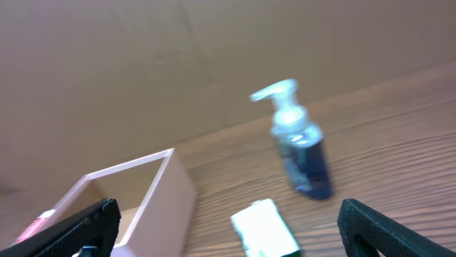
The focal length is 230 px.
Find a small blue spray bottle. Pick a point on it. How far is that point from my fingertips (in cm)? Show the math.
Where the fingertips would meet: pixel (225, 212), depth ≈ 9.5 cm
Small blue spray bottle: pixel (296, 133), depth ≈ 29.0 cm
Ahead = object depth - fingertip depth = 29.0 - 9.5 = 19.5 cm
Right of the fingertips ≈ 8.9 cm
Down from the fingertips ≈ -2.8 cm
Straight-line distance = sqrt(ahead^2 + right^2 + down^2) = sqrt(19.5^2 + 8.9^2 + (-2.8)^2) = 21.6 cm
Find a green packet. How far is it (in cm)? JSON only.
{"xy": [261, 229], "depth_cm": 27.5}
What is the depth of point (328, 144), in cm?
42.0
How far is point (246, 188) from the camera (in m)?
0.40
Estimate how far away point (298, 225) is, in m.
0.29
